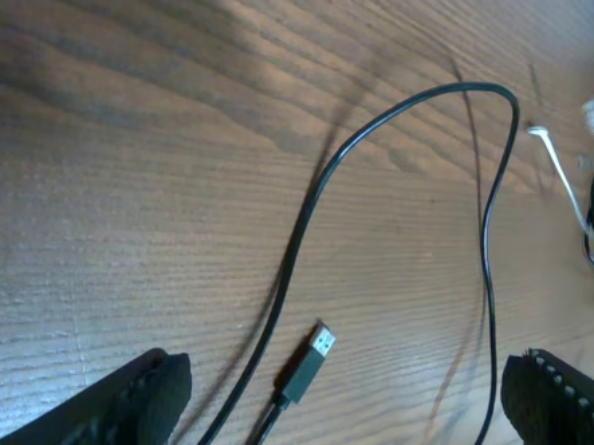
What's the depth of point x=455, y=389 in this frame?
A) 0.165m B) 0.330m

B

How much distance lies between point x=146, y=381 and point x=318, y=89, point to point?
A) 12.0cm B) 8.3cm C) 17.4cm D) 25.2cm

C

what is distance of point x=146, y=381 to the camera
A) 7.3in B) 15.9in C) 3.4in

C

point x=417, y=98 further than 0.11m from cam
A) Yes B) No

A

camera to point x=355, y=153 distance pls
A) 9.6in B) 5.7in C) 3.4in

A

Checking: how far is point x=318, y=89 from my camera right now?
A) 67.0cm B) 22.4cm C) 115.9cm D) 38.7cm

B

